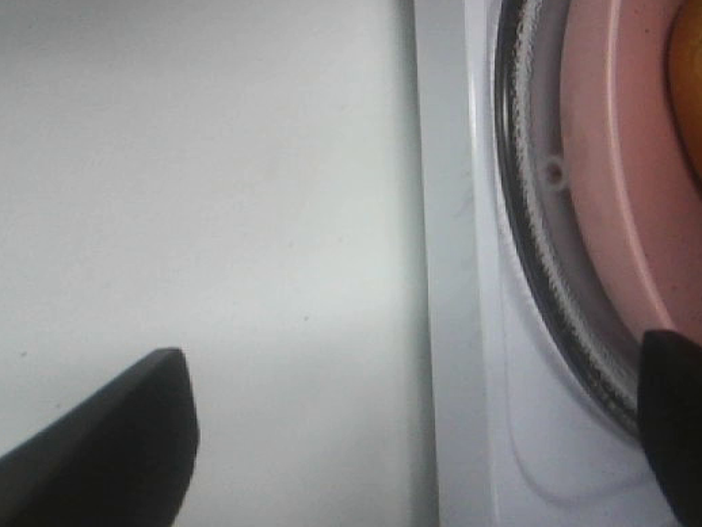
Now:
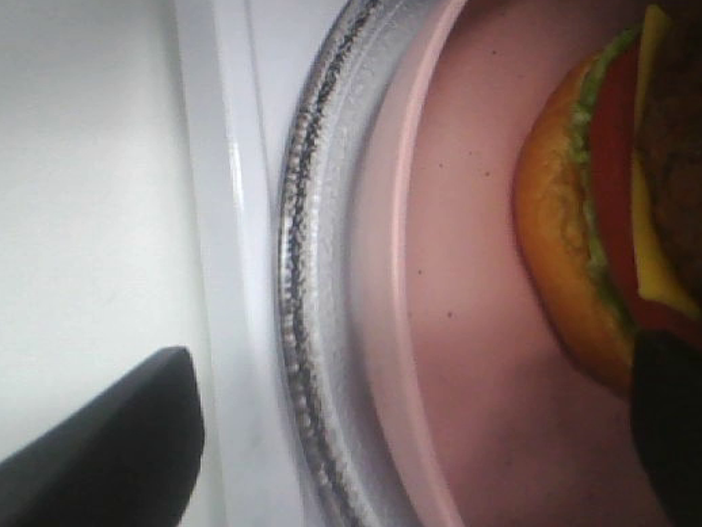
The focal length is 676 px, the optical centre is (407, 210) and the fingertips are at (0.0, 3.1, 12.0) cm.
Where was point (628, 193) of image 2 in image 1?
out of view
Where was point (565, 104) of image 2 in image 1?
out of view
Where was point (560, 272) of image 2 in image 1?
out of view
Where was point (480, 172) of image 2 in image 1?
[642, 29]
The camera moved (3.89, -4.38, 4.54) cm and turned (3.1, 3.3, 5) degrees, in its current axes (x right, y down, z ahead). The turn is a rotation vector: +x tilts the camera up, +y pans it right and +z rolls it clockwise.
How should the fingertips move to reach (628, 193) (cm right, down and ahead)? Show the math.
Same point in image 1: out of view, so can't triangulate
Depth ≈ 15.8 cm
Right of the camera = (x - centre x) · depth / focal length = (628 - 407) · 15.8 / 676 = 5.2 cm
Down from the camera = (y - centre y) · depth / focal length = (193 - 210) · 15.8 / 676 = -0.4 cm
From the fingertips = (right, down, depth) - fingertips = (5.2, -0.4, 15.8) - (0.0, 3.1, 12.0) = (5.2, -3.5, 3.8) cm
Between the fingers? no
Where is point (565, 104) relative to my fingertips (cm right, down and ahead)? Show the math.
Same point in image 1: out of view, so can't triangulate
Depth ≈ 17.8 cm
Right of the camera = (x - centre x) · depth / focal length = (565 - 407) · 17.8 / 676 = 4.2 cm
Down from the camera = (y - centre y) · depth / focal length = (104 - 210) · 17.8 / 676 = -2.8 cm
From the fingertips = (right, down, depth) - fingertips = (4.2, -2.8, 17.8) - (0.0, 3.1, 12.0) = (4.2, -5.9, 5.8) cm
Between the fingers? no
